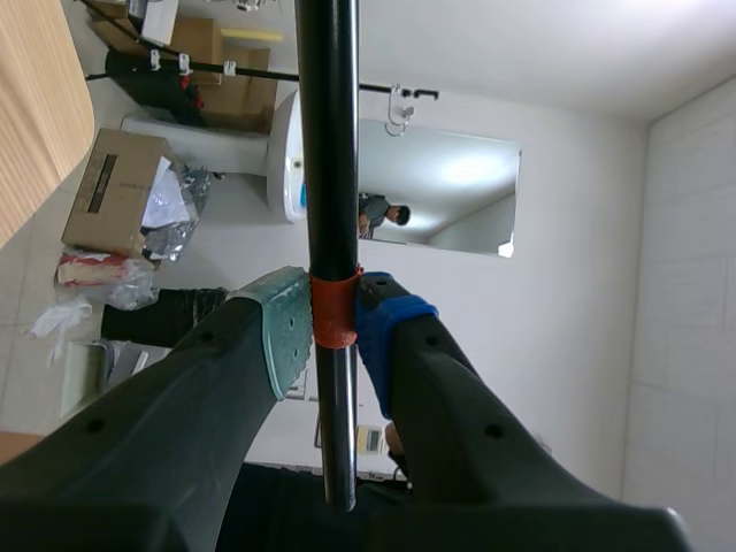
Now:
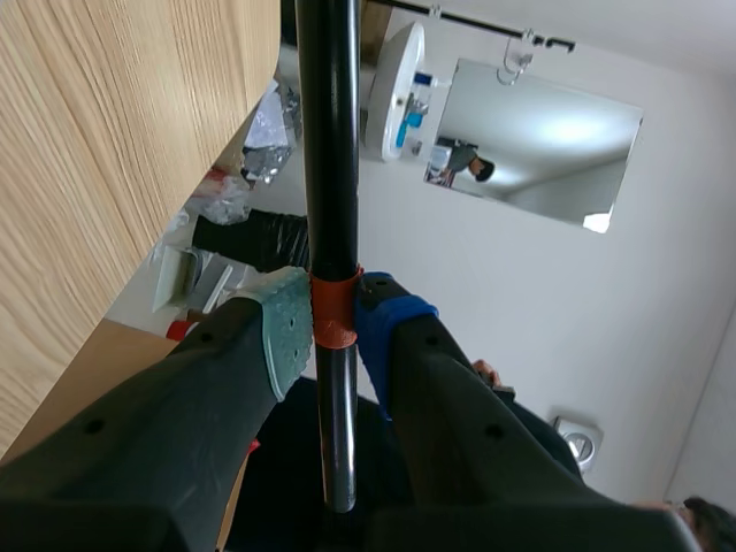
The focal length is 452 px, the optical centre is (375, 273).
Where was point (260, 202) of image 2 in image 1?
[169, 282]
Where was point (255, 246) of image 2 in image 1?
[170, 327]
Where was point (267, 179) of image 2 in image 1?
[173, 257]
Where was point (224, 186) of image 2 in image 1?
[125, 270]
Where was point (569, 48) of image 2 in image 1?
[435, 97]
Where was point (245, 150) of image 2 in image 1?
[144, 230]
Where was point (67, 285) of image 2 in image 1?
out of view
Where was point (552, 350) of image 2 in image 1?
[487, 378]
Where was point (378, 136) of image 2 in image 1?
[280, 199]
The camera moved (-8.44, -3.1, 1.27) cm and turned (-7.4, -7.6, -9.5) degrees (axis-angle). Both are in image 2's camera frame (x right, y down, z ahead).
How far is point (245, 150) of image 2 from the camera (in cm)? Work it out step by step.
Same point in image 1: (144, 230)
Lens distortion: small
With the camera's turn undone = (144, 230) rotated by (7.4, 7.6, 9.5) degrees = (225, 142)
Shift in x = 225 − 245 = -20 px
Pixels from centre = 225 − 375 = -150 px
Depth = (focal length × move right − pixels from centre × move ahead) ÷ shift = (452 × (-8.44) − (-150) × 1.27) ÷ (-20) = (-3814.88 − (-190.5)) ÷ (-20) = -3624.38 ÷ (-20) = 181.2 cm
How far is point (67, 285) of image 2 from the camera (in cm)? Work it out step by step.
Same point in image 1: out of view, so can't triangulate
Depth ≈ 21.5 cm
